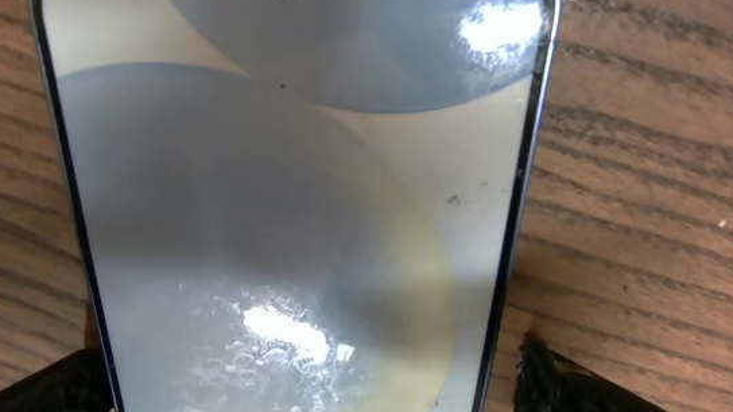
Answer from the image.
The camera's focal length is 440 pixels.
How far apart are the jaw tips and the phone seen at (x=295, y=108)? 0.056 meters
